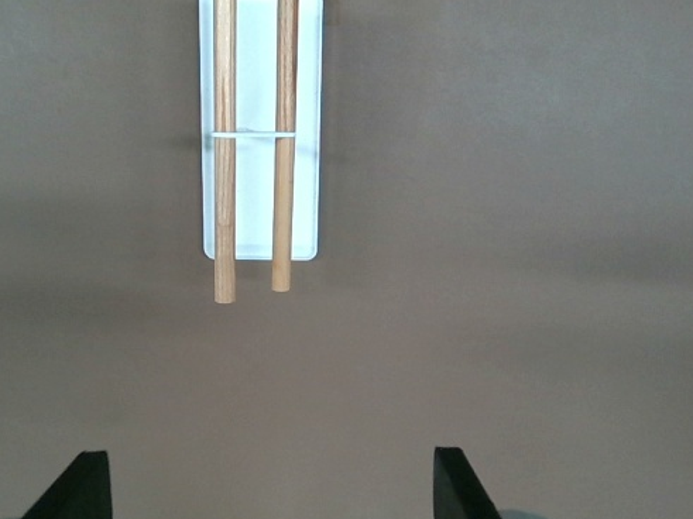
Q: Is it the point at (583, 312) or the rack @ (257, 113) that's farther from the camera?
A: the point at (583, 312)
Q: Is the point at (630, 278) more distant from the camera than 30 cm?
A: yep
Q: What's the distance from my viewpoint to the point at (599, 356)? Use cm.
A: approx. 58.0 cm
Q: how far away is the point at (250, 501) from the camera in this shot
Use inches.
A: approx. 22.8 in
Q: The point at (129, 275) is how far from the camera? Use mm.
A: approx. 507 mm
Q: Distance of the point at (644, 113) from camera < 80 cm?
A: yep
